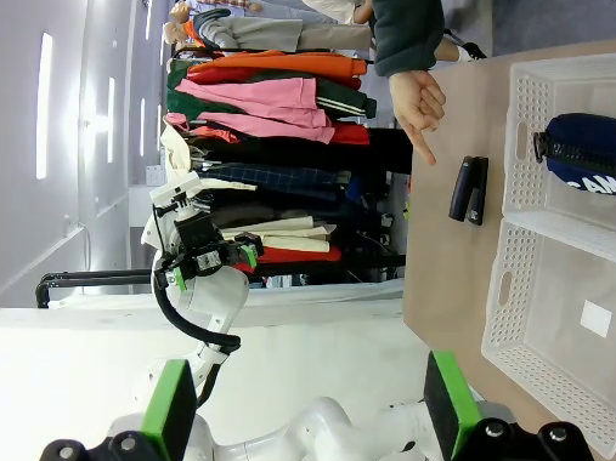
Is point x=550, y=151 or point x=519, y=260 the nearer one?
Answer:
Point x=550, y=151.
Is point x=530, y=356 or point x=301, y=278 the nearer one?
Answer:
Point x=530, y=356.
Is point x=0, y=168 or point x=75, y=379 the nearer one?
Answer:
Point x=75, y=379.
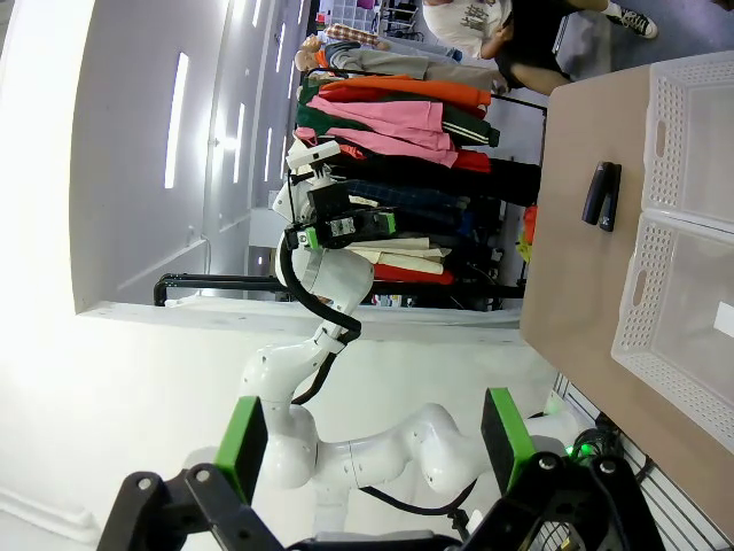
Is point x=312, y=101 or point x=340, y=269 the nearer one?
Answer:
Point x=340, y=269.
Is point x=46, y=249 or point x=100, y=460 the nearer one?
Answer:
Point x=46, y=249.
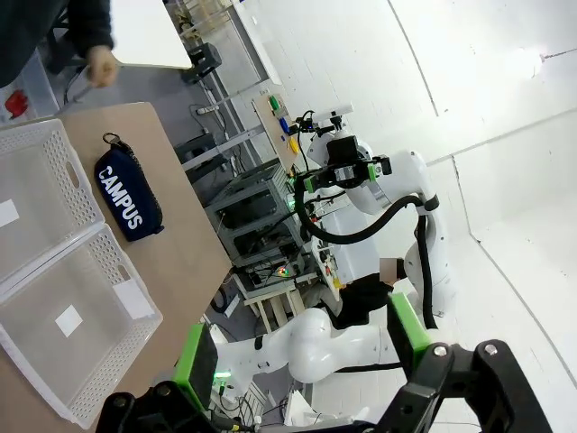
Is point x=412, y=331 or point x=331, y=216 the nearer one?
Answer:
Point x=412, y=331.
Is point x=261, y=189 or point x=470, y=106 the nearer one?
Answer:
Point x=261, y=189.
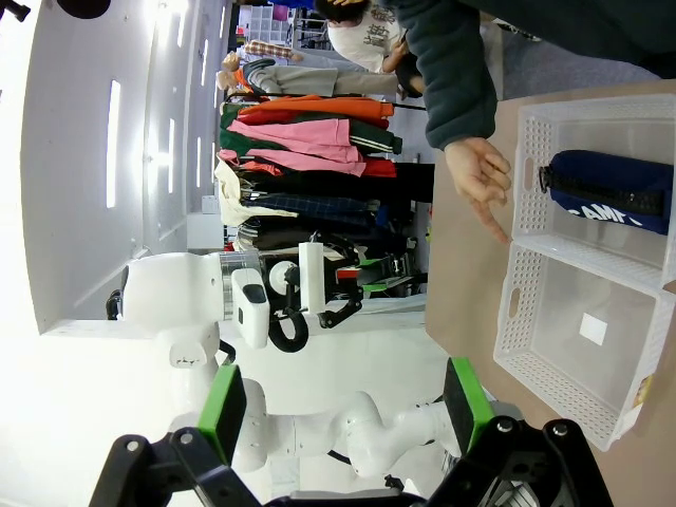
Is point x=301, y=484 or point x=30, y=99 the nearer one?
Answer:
Point x=30, y=99.
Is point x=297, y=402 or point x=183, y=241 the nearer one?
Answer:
Point x=297, y=402.
